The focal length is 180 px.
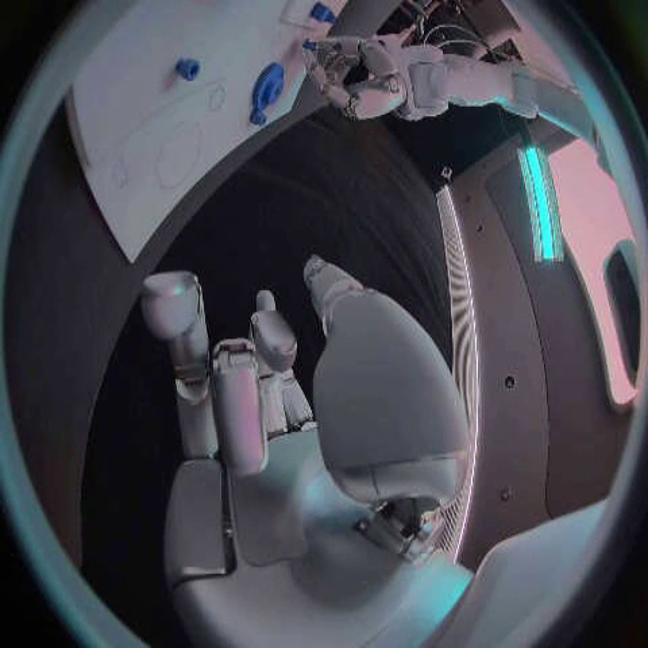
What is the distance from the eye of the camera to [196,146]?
0.141m

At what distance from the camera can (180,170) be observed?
0.455 ft
